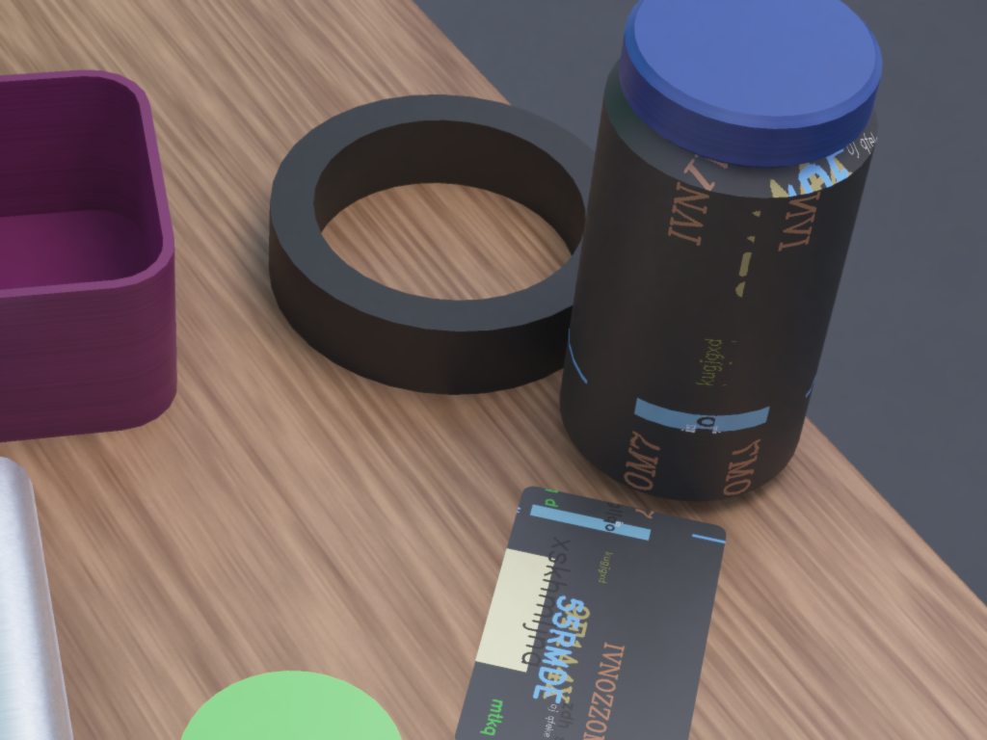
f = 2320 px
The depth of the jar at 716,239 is 21.1 inches.
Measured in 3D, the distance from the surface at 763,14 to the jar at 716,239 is 2.1 inches.
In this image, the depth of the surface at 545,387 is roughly 24.9 inches.
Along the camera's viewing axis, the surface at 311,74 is 28.3 inches out.
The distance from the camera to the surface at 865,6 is 74.0 inches.
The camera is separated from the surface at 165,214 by 23.3 inches.
